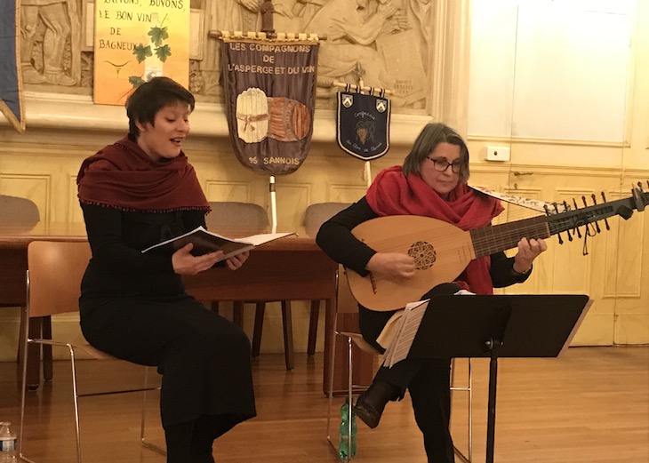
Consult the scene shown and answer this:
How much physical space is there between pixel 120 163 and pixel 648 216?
13.4 feet

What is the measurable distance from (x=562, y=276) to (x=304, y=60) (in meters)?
2.18

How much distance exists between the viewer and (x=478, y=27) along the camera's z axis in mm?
5520

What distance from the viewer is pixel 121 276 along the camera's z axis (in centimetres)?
255

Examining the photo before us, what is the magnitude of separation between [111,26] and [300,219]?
60.3 inches

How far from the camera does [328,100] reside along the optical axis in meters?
5.28

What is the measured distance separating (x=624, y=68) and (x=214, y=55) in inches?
103

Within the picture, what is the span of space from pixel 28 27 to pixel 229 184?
138cm

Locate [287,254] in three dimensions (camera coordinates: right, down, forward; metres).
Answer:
(-0.15, 0.10, 3.67)

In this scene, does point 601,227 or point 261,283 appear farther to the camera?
point 601,227

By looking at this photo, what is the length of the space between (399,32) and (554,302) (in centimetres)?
351

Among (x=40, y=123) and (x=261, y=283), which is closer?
(x=261, y=283)

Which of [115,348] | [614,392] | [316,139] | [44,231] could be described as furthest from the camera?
[316,139]

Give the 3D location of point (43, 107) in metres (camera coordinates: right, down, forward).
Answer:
(-1.51, -0.66, 4.74)

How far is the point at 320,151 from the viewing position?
5.31m

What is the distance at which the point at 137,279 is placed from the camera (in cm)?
255

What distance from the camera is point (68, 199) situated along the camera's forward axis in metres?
4.86

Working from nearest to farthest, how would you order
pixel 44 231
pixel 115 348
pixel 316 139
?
pixel 115 348 < pixel 44 231 < pixel 316 139

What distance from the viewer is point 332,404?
3.89 metres

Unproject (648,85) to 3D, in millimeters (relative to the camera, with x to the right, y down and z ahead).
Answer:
(2060, -927, 5609)

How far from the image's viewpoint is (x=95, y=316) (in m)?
2.55

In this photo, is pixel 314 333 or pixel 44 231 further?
pixel 314 333

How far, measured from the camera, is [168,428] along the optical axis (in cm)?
236
